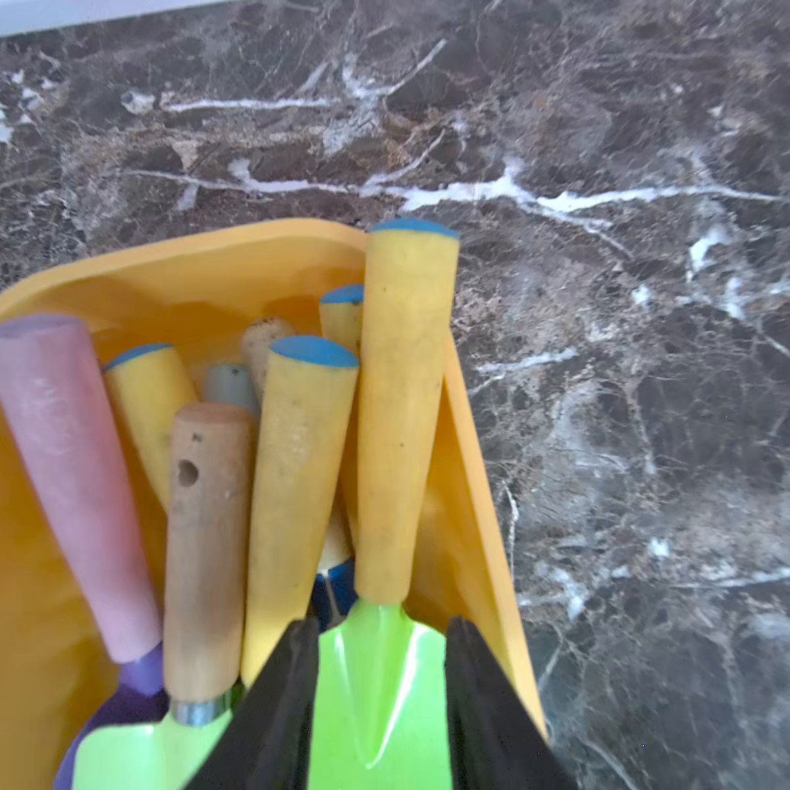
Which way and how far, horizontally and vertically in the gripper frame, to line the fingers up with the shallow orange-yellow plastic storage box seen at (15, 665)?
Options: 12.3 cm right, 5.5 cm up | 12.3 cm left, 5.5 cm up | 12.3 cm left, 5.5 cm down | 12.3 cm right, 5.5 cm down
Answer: 12.3 cm left, 5.5 cm down
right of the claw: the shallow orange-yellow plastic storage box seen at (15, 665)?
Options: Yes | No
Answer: No
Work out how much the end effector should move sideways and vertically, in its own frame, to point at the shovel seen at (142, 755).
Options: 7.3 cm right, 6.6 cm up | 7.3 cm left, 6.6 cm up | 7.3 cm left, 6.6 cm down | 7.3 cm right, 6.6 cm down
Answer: 7.3 cm left, 6.6 cm down
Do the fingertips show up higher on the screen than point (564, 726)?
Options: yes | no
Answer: yes
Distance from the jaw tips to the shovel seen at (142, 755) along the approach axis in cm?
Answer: 1.2 cm.
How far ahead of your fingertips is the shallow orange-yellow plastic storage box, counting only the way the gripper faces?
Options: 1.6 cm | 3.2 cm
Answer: 3.2 cm
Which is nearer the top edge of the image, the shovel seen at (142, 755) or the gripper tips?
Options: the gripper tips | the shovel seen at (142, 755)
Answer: the gripper tips
